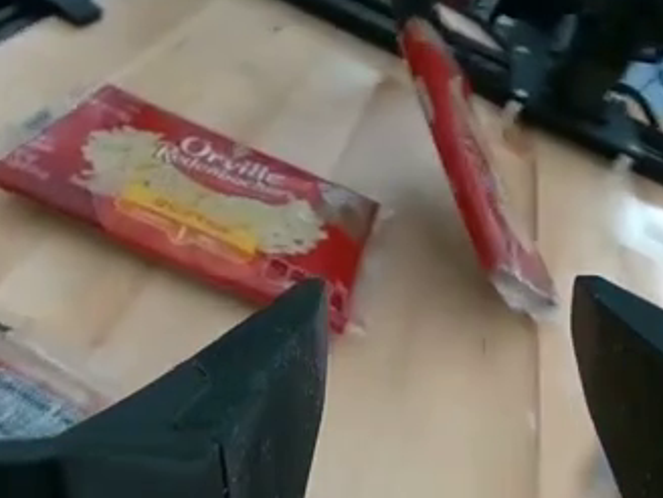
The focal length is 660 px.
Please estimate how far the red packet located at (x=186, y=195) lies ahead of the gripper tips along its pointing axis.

0.182 meters

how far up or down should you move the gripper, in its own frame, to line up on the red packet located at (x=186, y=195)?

Down 0.052 meters

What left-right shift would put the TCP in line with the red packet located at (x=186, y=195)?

Left 0.106 meters

